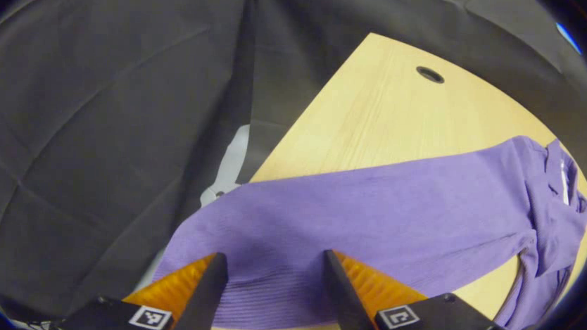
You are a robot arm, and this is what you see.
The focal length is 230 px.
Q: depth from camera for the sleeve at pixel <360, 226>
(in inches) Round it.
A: I'd estimate 7in.
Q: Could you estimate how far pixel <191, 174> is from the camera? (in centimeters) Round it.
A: Depth: 71cm.
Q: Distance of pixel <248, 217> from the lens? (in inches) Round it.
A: About 7in.
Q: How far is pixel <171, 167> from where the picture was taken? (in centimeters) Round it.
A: The camera is 61cm from pixel <171, 167>.
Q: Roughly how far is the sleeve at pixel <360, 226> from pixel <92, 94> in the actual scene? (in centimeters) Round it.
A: Straight line: 54cm.
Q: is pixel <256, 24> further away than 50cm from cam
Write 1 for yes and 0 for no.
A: 1
